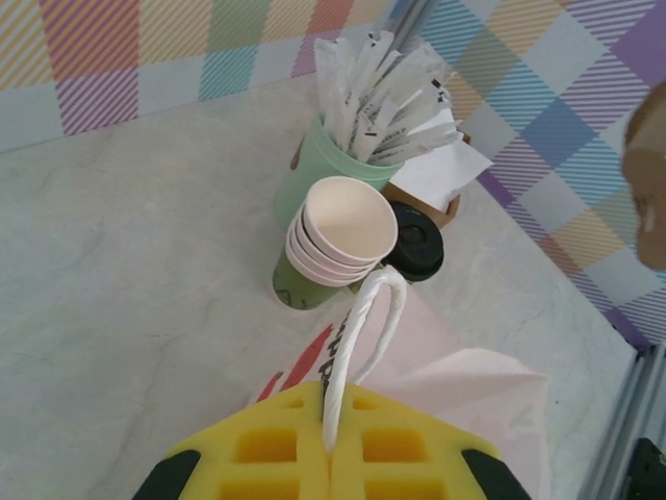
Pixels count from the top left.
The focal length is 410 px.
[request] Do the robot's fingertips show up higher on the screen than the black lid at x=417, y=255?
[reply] No
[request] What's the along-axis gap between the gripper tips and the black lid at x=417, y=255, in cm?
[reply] 30.2 cm
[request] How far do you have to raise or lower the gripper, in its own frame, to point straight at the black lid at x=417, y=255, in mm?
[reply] Down by 113 mm
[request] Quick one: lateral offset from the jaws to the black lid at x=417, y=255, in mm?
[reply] Right by 92 mm
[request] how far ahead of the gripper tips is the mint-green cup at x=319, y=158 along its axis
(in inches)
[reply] 13.6 in
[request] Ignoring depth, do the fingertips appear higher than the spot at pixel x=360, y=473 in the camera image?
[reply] Yes
